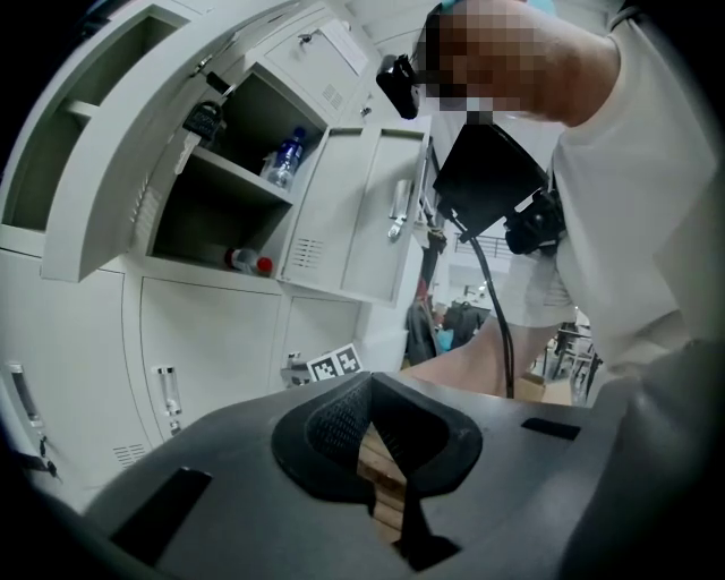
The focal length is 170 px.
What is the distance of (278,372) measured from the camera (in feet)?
1.266

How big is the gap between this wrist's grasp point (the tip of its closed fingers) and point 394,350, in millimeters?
824

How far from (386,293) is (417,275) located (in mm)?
752

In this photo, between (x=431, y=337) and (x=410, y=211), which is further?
(x=431, y=337)

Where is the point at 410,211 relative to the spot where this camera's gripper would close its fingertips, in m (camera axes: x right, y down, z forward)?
(0.080, -0.207, 0.205)

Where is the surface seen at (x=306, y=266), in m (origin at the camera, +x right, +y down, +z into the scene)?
(-0.126, -0.048, 0.353)

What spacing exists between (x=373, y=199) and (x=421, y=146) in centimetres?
18.1

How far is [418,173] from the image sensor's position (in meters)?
0.316

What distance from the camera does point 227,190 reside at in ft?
1.121

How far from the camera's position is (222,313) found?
0.261 meters

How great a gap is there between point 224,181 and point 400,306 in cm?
83.9

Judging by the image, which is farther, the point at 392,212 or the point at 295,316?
the point at 295,316

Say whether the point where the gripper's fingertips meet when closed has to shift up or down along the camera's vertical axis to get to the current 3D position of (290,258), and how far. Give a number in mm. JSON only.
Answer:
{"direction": "up", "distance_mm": 121}

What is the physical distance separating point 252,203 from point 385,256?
431 mm

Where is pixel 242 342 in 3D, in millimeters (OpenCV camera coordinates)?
(-252, 110, 302)

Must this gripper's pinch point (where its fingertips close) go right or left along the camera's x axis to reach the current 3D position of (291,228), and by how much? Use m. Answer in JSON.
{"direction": "left", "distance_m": 0.171}

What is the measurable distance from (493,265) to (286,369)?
629.9 cm

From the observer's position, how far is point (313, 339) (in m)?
0.471

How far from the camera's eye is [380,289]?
1.043ft

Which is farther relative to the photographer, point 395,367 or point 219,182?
point 395,367

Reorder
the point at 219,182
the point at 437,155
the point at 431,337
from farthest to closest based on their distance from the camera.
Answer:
the point at 437,155 → the point at 431,337 → the point at 219,182

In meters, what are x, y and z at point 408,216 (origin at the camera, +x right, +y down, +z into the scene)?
(0.083, -0.141, 0.316)

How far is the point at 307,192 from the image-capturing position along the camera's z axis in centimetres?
36.1

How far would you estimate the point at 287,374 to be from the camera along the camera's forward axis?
1.202ft

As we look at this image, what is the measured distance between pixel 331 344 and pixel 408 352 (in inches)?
24.14

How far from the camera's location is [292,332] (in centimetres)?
40.8

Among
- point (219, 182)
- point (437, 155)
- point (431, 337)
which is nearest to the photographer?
point (219, 182)
